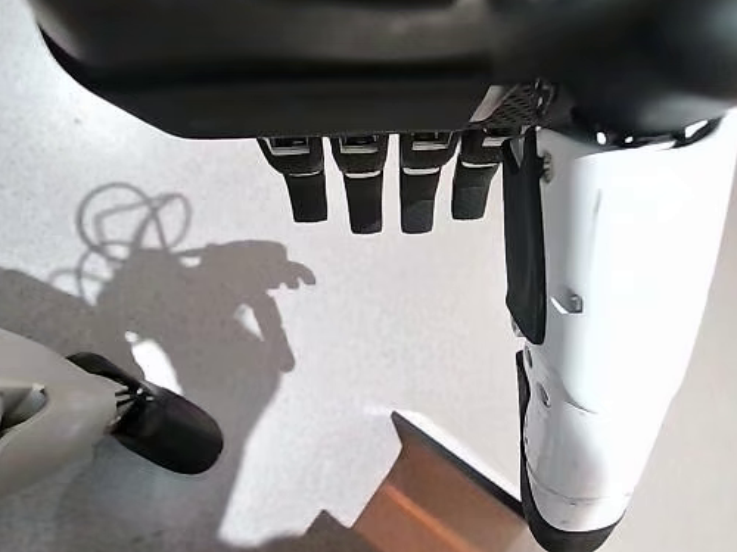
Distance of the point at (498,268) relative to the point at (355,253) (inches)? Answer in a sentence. The distance is about 8.0 in.
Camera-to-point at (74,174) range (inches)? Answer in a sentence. The camera is 19.2 in from the point at (74,174).
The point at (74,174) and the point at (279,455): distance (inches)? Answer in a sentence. I get 14.1 in.
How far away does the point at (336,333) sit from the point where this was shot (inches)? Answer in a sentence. That's 22.1 in.
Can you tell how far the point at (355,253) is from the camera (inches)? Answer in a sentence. It's 22.6 in away.
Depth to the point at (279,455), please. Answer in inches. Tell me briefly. 20.8 in, roughly.
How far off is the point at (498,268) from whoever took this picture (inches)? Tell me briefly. 25.2 in, roughly.
